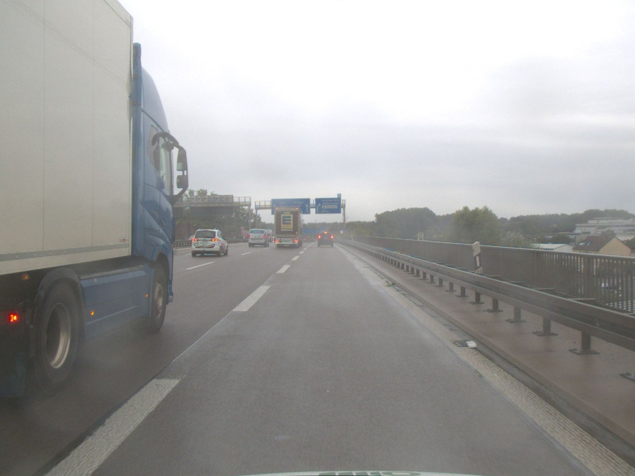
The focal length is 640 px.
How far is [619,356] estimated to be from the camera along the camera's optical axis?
7172mm

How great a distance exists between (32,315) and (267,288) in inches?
488

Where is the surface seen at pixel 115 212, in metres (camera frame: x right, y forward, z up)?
(-2.41, 7.72, 0.30)

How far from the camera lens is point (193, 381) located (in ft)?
22.1

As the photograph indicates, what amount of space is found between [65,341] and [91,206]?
1.33 m

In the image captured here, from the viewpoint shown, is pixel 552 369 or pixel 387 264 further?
pixel 387 264

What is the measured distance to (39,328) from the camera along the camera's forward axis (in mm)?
5591

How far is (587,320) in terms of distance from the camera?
684 cm

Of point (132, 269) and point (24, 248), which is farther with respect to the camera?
point (132, 269)

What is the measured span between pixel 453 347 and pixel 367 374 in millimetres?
2104

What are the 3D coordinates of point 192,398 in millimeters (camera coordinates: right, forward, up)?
(-1201, 6204, -1472)

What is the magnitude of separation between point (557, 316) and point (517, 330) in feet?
5.83

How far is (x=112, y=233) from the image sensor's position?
7.51m

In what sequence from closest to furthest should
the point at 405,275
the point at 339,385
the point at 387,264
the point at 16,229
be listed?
the point at 16,229 → the point at 339,385 → the point at 405,275 → the point at 387,264

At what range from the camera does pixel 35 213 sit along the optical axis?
17.6 feet

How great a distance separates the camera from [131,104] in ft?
27.7

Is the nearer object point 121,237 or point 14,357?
point 14,357

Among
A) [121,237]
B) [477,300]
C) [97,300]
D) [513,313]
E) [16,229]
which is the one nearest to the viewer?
[16,229]

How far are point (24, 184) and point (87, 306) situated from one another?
1.87m

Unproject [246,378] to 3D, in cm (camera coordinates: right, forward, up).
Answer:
(-76, 687, -143)

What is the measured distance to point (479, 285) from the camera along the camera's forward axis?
11.5 meters

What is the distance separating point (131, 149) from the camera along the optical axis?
850 cm

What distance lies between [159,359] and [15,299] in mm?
3356
